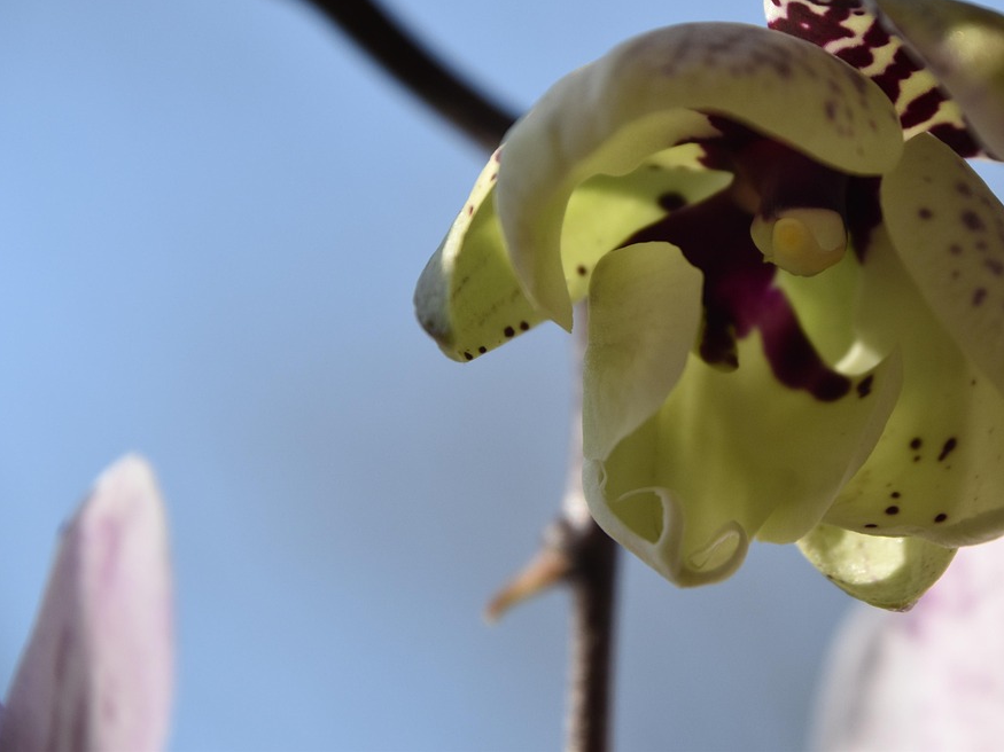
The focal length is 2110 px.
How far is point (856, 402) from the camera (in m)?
0.12
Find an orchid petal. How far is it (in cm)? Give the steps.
Location: (962, 361)
Edges: (939, 141), (969, 543)
Apparent size = sqrt((969 - 939)^2 + (543 - 141)^2) = 403 px
True size ≈ 2.2 cm
Depth = focal length * true size / apparent size = 2110 * 2.2 / 403 = 11.5 cm
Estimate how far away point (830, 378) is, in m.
0.12
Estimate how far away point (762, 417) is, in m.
0.12
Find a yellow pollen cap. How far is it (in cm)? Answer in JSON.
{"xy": [801, 240], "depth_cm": 11.9}
